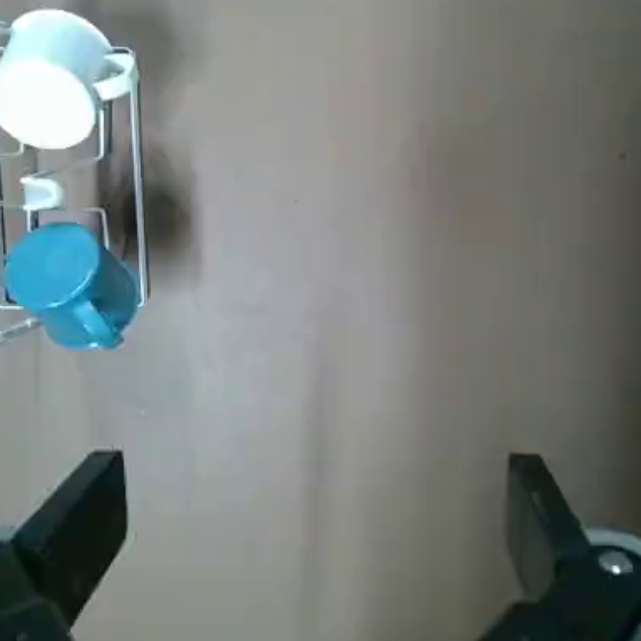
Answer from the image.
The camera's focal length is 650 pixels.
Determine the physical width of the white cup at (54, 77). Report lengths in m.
about 0.09 m
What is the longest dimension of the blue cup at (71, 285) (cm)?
about 9 cm
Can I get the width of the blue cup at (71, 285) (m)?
about 0.06 m
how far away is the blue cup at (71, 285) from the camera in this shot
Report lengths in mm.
about 424 mm
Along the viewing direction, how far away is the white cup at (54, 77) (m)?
about 0.40 m
